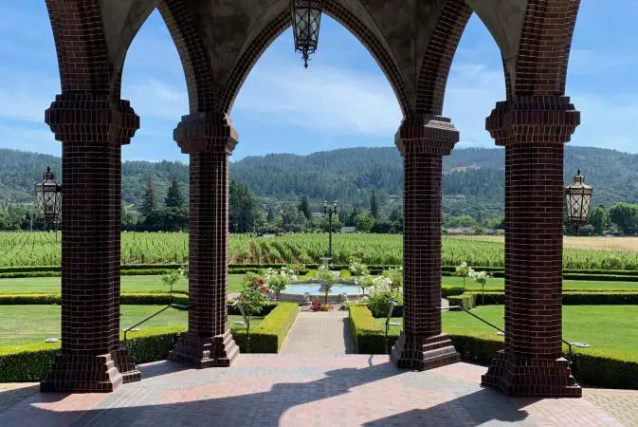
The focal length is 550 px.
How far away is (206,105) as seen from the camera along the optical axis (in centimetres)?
897

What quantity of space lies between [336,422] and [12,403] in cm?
407

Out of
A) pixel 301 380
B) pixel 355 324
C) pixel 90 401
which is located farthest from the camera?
pixel 355 324

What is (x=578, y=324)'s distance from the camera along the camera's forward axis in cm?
1541

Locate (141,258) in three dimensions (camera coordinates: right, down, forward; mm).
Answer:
(-12006, 3050, 37219)

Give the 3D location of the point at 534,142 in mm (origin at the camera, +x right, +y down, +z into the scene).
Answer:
(2672, -877, 6824)

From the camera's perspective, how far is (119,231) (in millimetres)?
7531

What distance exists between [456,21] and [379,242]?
42.0 m

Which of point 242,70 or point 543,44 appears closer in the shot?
point 543,44

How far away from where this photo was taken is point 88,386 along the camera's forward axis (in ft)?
22.6

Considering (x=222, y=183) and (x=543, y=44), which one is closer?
(x=543, y=44)

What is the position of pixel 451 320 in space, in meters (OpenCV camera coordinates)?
(4.01, 3.22, 16.59)

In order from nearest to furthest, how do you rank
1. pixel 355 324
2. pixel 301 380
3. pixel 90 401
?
pixel 90 401 → pixel 301 380 → pixel 355 324

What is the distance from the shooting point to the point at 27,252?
39.2 meters

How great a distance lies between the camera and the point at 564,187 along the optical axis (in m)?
7.01

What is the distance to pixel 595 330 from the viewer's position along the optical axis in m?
14.5

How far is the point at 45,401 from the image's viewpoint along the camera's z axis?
6.51 metres

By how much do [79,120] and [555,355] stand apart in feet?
21.7

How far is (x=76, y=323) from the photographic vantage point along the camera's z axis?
6.99 meters

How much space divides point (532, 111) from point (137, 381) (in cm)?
626

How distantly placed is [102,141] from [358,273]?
65.4 ft

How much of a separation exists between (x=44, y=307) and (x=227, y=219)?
13236 mm

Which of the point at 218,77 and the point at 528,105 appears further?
the point at 218,77
